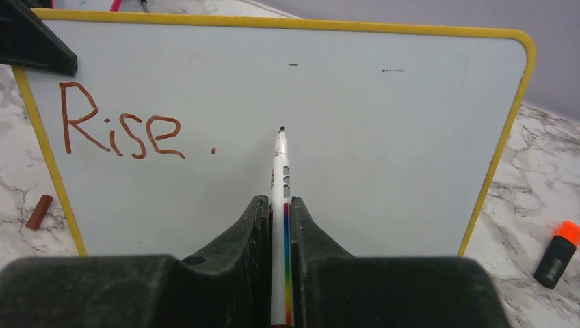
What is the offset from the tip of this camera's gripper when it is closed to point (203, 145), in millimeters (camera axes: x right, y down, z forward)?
(-59, -33, 66)

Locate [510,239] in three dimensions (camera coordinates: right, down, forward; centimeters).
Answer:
(30.0, 10.1, 40.2)

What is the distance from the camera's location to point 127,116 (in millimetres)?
202

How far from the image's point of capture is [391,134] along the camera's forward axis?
224mm

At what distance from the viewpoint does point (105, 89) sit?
7.60 inches

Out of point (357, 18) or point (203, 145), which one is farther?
point (357, 18)

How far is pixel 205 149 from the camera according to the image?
0.710 ft

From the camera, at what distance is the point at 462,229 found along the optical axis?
27.3cm

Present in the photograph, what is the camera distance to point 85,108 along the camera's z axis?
0.647ft

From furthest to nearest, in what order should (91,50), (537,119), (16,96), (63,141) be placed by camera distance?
(537,119) > (16,96) > (63,141) > (91,50)

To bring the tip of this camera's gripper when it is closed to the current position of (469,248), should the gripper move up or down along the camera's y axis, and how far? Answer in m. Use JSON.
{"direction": "down", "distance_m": 0.090}

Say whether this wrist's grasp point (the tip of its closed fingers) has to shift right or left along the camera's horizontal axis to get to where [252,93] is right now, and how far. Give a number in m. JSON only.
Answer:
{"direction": "left", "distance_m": 0.021}

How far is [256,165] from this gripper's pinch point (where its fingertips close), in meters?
0.081

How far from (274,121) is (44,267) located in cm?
18.3

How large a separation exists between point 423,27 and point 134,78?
0.193 m

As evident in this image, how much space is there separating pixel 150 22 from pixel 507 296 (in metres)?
0.471

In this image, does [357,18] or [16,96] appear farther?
[357,18]

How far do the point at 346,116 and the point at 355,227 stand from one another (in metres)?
0.100

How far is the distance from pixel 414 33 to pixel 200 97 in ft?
0.489

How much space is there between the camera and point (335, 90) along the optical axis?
0.206 m

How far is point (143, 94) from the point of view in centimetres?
19.6

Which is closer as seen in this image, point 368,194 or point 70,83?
point 70,83

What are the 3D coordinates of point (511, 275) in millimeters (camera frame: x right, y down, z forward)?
(283, 141, 378)

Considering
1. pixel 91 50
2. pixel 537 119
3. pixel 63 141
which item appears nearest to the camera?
pixel 91 50

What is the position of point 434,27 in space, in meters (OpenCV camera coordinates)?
(0.095, -0.092, 0.195)

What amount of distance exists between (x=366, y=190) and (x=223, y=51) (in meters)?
0.150

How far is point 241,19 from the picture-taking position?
183mm
